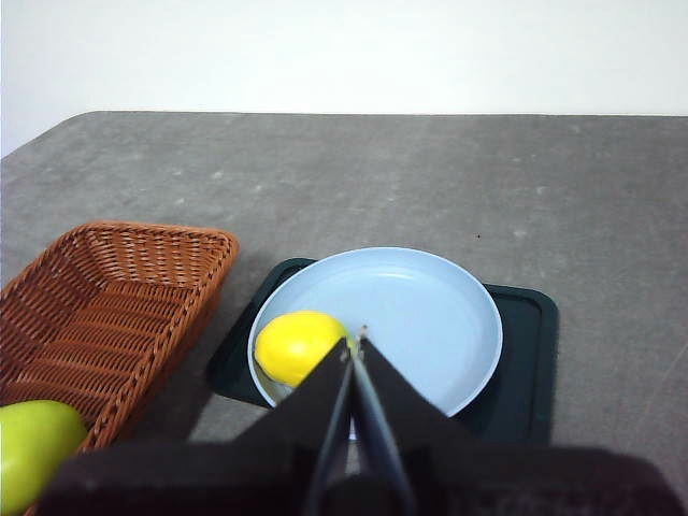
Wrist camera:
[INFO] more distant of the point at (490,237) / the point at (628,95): point at (628,95)
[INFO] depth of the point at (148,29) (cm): 80.8
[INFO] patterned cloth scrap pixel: Patterned cloth scrap not found
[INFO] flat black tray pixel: (527,367)
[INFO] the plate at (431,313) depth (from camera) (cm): 41.3
